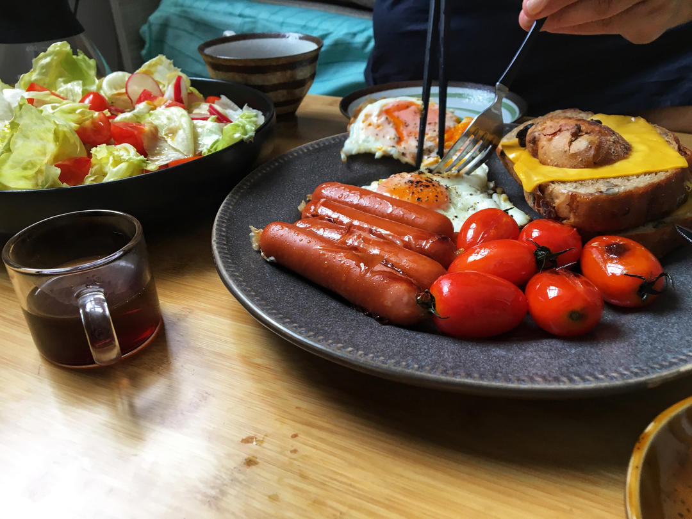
The longest side of the fried egg at (450, 193) is approximately eleven centimetres.
A grasp on the silver fork at (486, 122) requires a jaw opening of about two centimetres.
The true width of the grilled sausage at (344, 273) is two centimetres.
In reality, the cherry tomato at (476, 304) is three centimetres wide.
The 3D distance between the fried egg at (450, 193) and the silver fork at (486, 122) comes to six centimetres.
